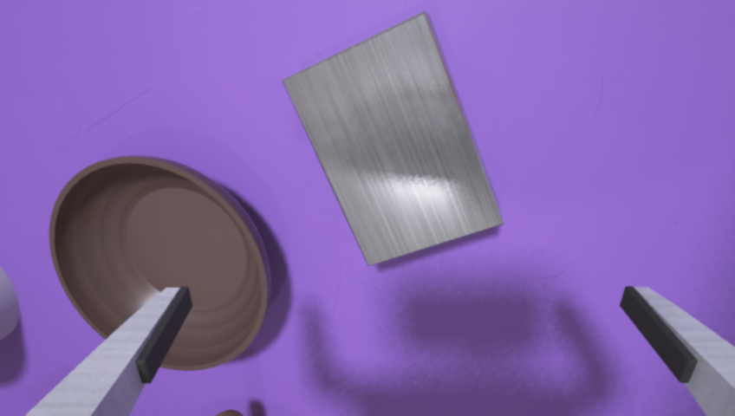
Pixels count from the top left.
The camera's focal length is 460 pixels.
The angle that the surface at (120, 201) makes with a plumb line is 53 degrees.
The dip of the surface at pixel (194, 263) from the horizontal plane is 0 degrees.
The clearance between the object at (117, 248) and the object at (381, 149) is 4 cm.
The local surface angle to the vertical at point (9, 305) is 1 degree.
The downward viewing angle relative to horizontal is 67 degrees.
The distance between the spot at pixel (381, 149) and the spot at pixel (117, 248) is 15 cm.
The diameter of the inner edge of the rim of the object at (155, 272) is 10 cm.
